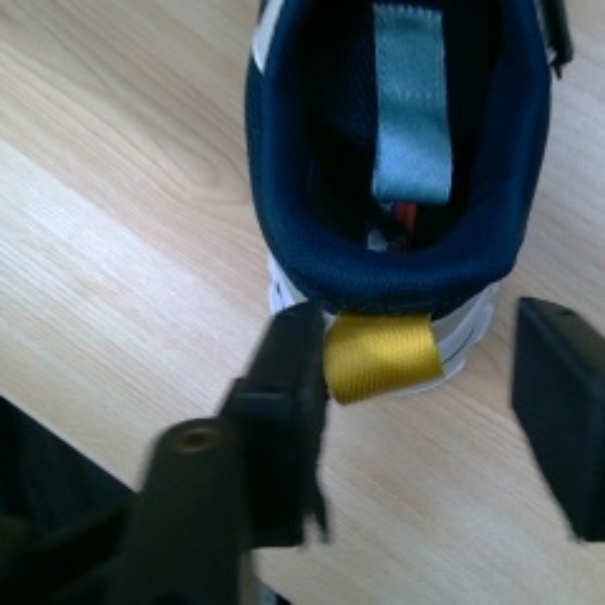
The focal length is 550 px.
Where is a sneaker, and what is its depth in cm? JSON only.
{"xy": [399, 86], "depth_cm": 14.7}
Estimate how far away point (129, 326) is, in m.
0.210
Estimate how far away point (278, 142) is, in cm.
13.0
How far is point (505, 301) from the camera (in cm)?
20.6
